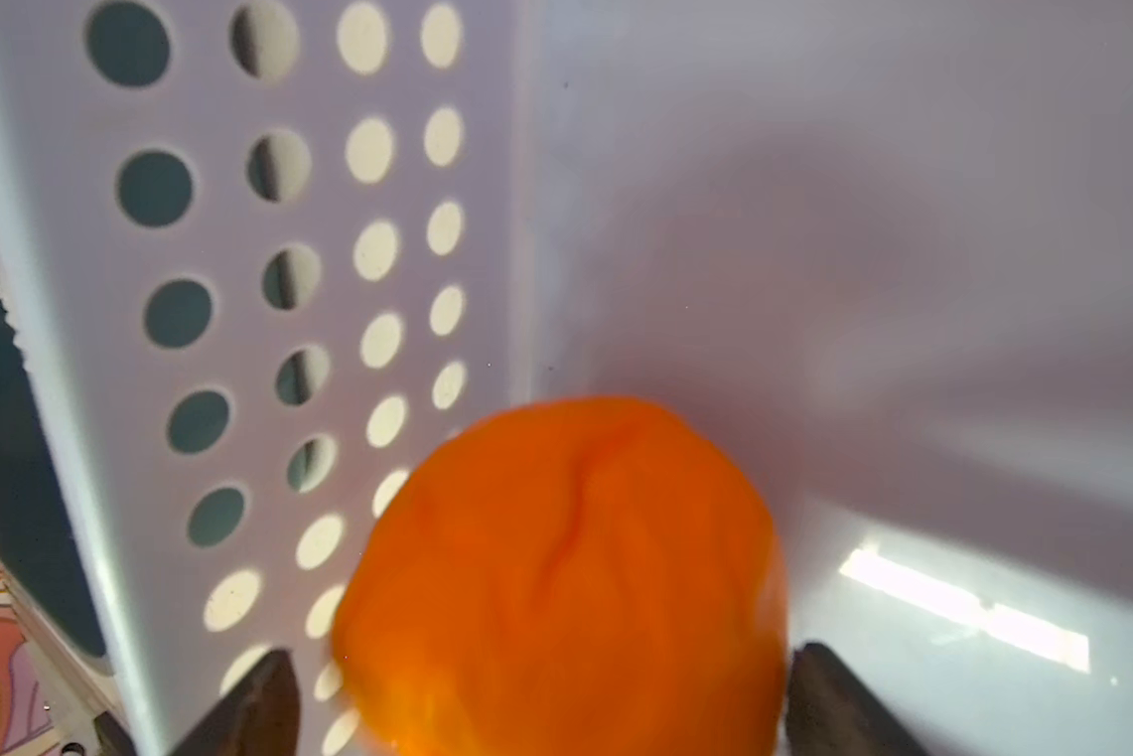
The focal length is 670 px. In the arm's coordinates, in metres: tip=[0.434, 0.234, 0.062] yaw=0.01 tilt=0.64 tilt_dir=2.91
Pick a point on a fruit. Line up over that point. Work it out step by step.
Fruit: pixel (558, 639)
Going straight down, the gripper lands at: (554, 684)
Offset right in the image ≈ 0.007 m
Offset up in the image ≈ 0.019 m
Image right, in the arm's axes = (cos(yaw), sin(yaw)) = (cos(0.01), sin(0.01)) = (1.000, 0.010)
Image up, in the arm's axes = (-sin(yaw), cos(yaw)) = (-0.010, 1.000)
Move = offset right · image right + offset up · image up = 0.007 · (1.000, 0.010) + 0.019 · (-0.010, 1.000) = (0.007, 0.019) m
New position = tip + move = (0.434, 0.234) + (0.007, 0.019) = (0.441, 0.253) m
Distance to move = √(0.007² + 0.019²) = 0.02025 m
Lined up already (within 0.02 m)? 0.02025 ≥ 0.02, so no
